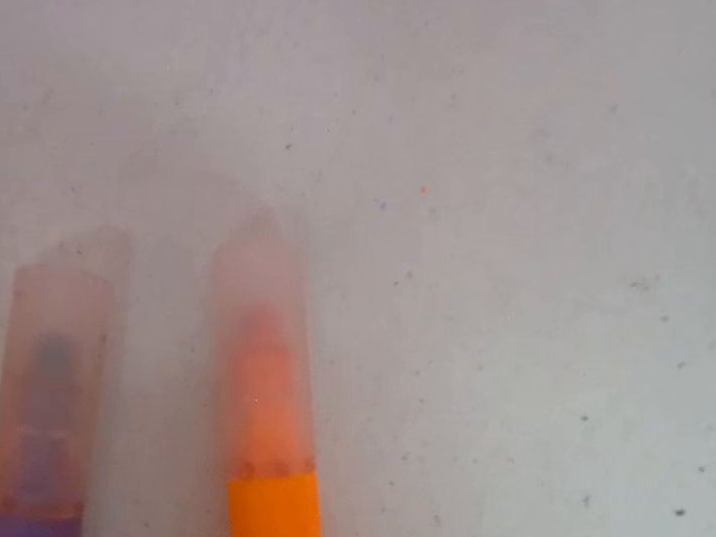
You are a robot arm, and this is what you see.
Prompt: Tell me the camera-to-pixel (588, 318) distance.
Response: 14 centimetres or so.

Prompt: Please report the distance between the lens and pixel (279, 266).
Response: Its depth is about 12 centimetres.

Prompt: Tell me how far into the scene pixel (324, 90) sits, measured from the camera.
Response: Depth: 13 centimetres.

